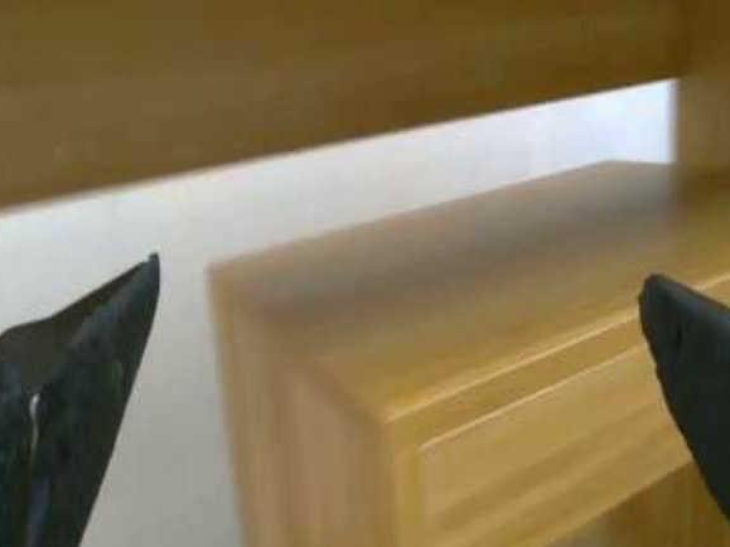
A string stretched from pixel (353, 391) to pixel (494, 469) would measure 9.7 cm.
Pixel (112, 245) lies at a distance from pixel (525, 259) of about 57.8 cm.
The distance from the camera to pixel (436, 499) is 36.7 cm.
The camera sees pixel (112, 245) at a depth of 85.4 cm.
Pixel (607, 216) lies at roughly 66.1 cm from the camera.
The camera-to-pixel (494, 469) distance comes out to 38.7 cm.
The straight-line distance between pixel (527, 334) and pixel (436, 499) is 11.4 cm.
